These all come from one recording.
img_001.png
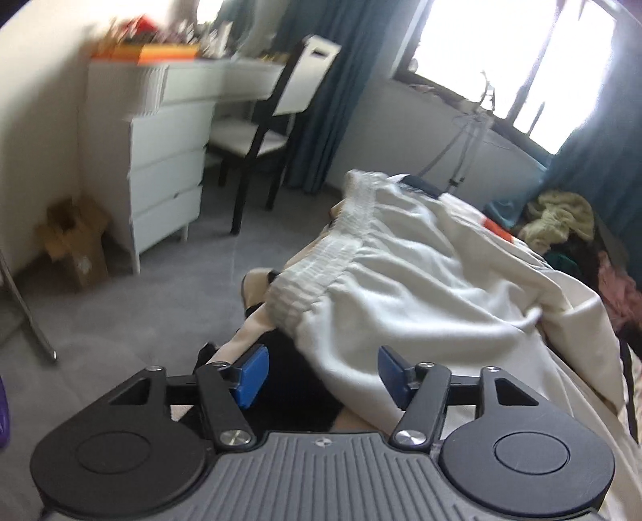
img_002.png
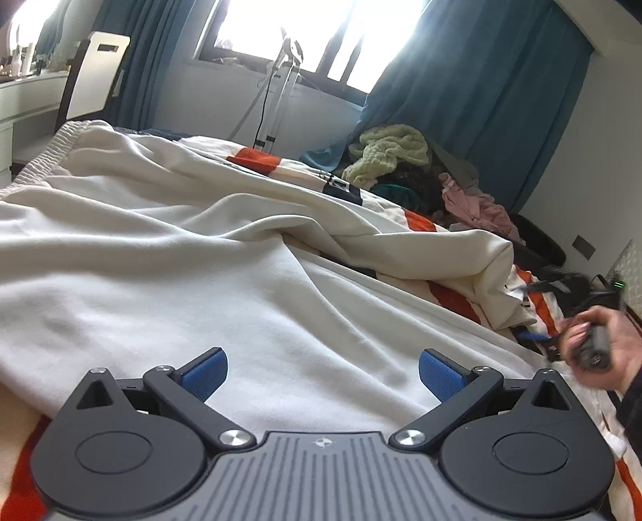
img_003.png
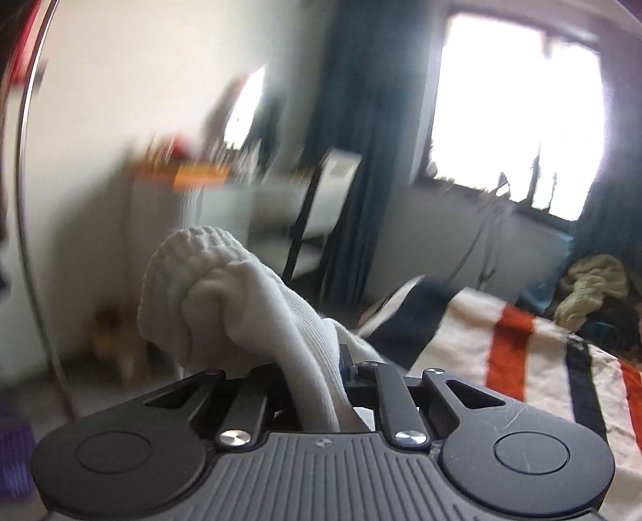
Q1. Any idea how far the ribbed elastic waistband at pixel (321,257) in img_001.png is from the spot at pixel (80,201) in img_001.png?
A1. Best guess: 123.2 centimetres.

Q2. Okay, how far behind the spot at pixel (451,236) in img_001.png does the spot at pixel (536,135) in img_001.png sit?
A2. 86.1 centimetres, approximately.

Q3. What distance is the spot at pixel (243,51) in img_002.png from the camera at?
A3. Roughly 130.1 centimetres from the viewpoint.

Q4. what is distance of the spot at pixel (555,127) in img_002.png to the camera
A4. Its depth is about 144.9 centimetres.

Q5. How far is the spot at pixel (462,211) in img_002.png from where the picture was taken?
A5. The spot at pixel (462,211) in img_002.png sits about 130.0 centimetres away.

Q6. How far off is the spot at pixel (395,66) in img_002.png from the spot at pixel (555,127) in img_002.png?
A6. Roughly 129.2 centimetres in a straight line.

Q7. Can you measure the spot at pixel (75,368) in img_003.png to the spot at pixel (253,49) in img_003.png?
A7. Somewhere around 182.5 centimetres.

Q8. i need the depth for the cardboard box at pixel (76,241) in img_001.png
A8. About 82.5 centimetres.

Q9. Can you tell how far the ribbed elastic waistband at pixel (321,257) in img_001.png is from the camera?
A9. 32.3 centimetres or so.

